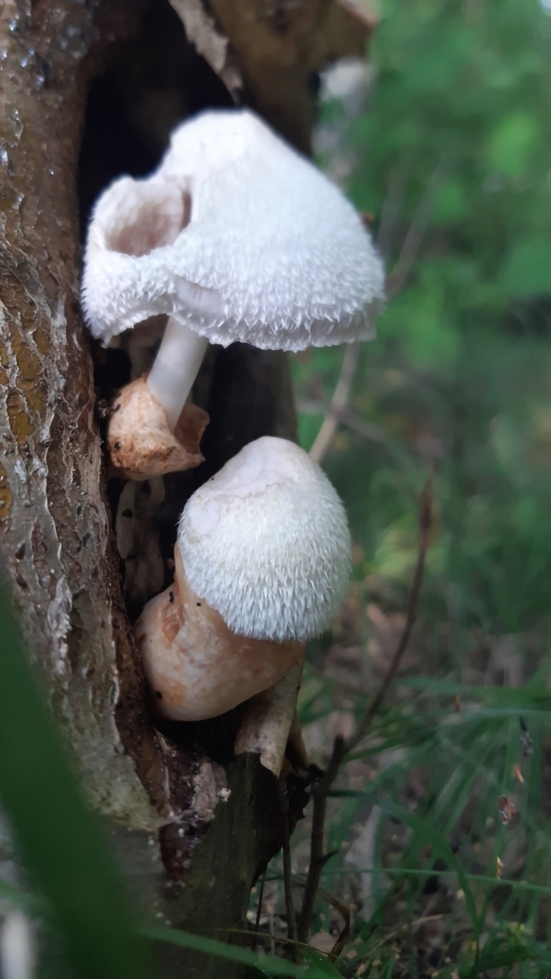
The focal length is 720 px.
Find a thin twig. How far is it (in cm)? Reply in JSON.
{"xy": [365, 724], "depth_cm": 23.5}
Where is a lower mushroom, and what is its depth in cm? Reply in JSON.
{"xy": [246, 586], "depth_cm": 20.8}
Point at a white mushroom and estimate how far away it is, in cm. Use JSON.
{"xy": [229, 254], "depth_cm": 21.1}
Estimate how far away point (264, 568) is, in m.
0.208
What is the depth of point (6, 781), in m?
0.110
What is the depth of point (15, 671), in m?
0.109
